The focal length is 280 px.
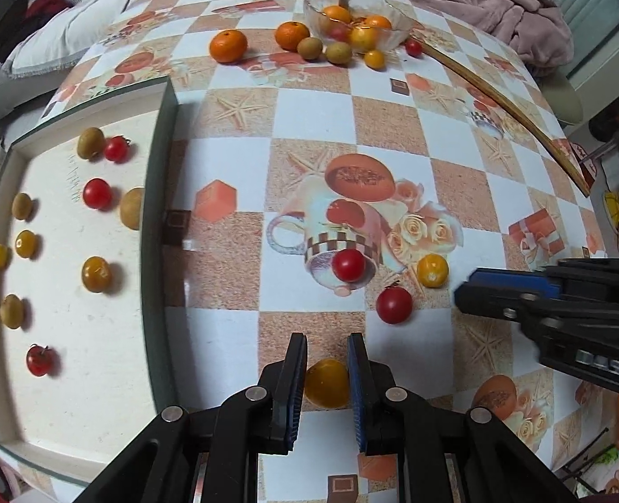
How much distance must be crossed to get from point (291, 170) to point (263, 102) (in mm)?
77

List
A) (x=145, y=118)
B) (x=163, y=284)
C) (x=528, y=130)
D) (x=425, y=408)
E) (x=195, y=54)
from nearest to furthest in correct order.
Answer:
(x=425, y=408)
(x=163, y=284)
(x=145, y=118)
(x=195, y=54)
(x=528, y=130)

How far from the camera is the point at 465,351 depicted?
0.17m

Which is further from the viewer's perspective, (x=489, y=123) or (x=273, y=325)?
(x=489, y=123)

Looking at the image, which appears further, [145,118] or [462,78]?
[462,78]

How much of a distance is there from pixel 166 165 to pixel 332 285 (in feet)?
0.49

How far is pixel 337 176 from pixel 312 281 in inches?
3.11

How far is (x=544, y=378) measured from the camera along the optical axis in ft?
0.54

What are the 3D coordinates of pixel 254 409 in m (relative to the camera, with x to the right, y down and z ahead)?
(-0.017, 0.046, 0.070)

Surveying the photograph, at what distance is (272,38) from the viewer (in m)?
0.24

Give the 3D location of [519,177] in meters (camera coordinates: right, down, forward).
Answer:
(0.225, -0.086, 0.228)

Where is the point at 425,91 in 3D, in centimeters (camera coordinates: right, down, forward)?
(12.2, -17.6, 24.3)

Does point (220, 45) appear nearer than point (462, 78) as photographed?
Yes

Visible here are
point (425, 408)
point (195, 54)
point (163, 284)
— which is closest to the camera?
point (425, 408)

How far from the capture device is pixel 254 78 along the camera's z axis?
0.719 feet

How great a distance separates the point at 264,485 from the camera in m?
0.12

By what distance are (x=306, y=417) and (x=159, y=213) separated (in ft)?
0.53

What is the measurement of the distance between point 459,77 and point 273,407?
396mm

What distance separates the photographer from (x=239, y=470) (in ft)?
0.15

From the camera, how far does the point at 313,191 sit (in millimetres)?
188

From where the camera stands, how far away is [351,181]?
0.19 m

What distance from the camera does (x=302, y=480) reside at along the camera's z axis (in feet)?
0.42

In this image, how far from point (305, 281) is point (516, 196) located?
230 mm
